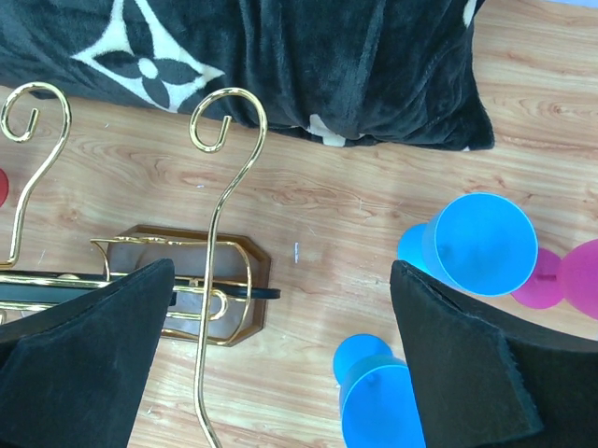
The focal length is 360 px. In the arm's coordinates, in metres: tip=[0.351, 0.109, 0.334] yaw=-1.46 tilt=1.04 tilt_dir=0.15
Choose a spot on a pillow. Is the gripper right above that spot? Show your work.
Pillow: at (343, 72)
Spot straight below the gripper: (305, 279)
Offset right in the image ≈ 0.037 m
Offset up in the image ≈ 0.164 m
Image right, in the arm's axes = (cos(yaw), sin(yaw)) = (cos(-1.46), sin(-1.46)) = (0.111, -0.994)
Image up, in the arm's axes = (-sin(yaw), cos(yaw)) = (0.994, 0.111)
Move = offset right · image right + offset up · image up = 0.037 · (0.111, -0.994) + 0.164 · (0.994, 0.111) = (0.167, -0.019) m
Goal = tip + move = (0.351, 0.109) + (0.167, -0.019) = (0.518, 0.090) m
Distance to move = √(0.167² + (-0.019)²) = 0.168 m
Lined up (within 0.02 m)? 0.168 ≥ 0.02, so no
